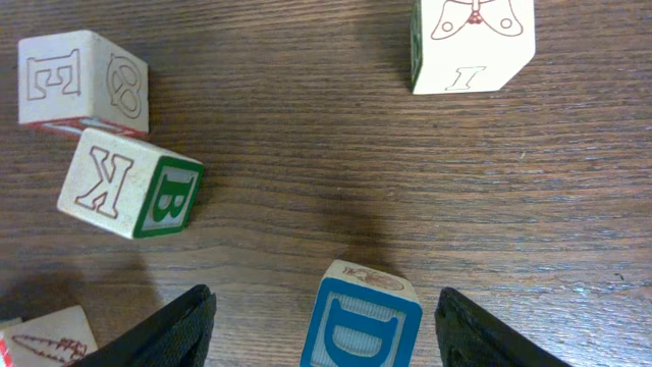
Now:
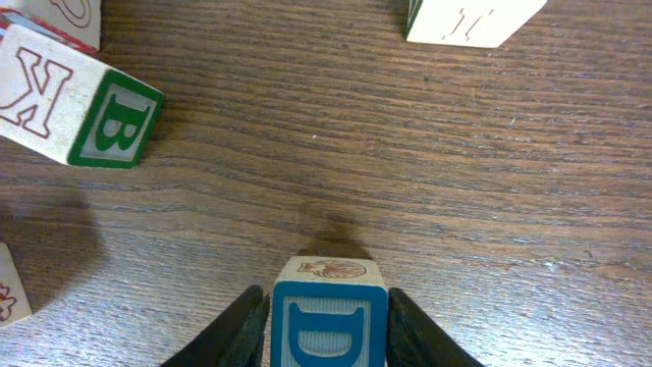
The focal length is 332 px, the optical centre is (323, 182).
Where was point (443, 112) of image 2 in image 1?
[455, 154]
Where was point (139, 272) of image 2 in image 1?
hidden
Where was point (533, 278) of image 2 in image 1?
[565, 305]
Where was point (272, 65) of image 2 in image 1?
[295, 129]
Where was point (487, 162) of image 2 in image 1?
[503, 196]
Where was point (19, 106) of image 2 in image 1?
[93, 194]
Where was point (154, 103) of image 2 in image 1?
[196, 173]
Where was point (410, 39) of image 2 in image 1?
[416, 92]
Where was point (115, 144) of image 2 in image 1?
[168, 214]
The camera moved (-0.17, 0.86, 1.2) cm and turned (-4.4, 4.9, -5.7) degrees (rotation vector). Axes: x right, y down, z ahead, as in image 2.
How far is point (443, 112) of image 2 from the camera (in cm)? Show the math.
In image 1: (455, 154)
Lens distortion: small
Corrected for the turn = (455, 154) rotated by (4.4, -4.9, 5.7) degrees = (427, 141)
Shift in y = 141 - 112 = 29 px
Pixels from centre = 141 - 182 = -41 px
Depth = (focal length · move down - pixels from centre · move ahead) / shift = (332 · 0.86 - (-41) · 1.2) / 29 = (285.52 - (-49.2)) / 29 = 334.72 / 29 = 11.5 cm
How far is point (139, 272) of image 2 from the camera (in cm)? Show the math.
In image 1: hidden, so can't triangulate
Depth by eye ≈ 11.9 cm
